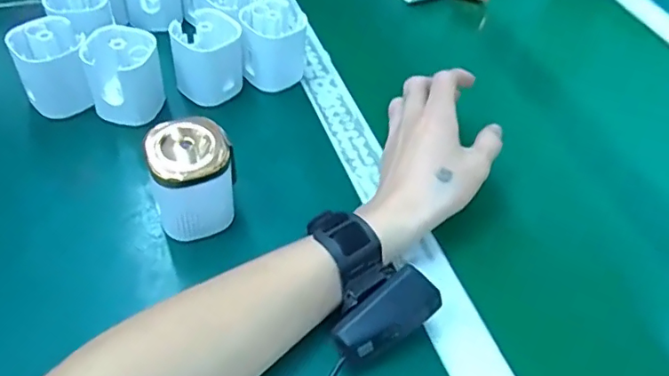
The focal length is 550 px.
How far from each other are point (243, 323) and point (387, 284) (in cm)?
9.6

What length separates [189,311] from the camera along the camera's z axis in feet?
0.999

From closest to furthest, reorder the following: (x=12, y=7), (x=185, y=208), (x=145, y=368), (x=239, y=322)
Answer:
(x=145, y=368)
(x=239, y=322)
(x=185, y=208)
(x=12, y=7)

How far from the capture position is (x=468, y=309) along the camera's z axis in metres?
0.399

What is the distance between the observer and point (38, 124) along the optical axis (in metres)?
0.460

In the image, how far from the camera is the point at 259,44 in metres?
0.501

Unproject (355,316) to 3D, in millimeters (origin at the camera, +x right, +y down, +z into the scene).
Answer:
(13, 79, 340)

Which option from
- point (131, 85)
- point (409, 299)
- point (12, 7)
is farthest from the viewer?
point (12, 7)

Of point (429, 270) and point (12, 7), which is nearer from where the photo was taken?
point (429, 270)

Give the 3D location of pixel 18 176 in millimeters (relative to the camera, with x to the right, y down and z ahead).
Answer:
(-248, -9, 426)

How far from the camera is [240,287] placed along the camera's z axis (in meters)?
0.321

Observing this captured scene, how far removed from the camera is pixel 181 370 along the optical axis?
285 millimetres

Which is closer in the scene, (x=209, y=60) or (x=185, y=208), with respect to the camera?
(x=185, y=208)

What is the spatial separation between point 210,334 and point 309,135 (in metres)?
0.234

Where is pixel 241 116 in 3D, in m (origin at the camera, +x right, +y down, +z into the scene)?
(-0.085, -0.066, 0.502)

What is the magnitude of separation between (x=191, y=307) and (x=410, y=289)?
0.442 feet

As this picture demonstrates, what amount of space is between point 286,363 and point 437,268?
0.447 feet

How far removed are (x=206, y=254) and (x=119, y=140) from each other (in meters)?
0.138

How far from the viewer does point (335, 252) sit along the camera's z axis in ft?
1.144

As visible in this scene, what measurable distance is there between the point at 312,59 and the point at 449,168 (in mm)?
227

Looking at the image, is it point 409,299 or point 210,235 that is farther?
point 210,235

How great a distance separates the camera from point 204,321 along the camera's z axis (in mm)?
302

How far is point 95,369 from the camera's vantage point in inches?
10.56
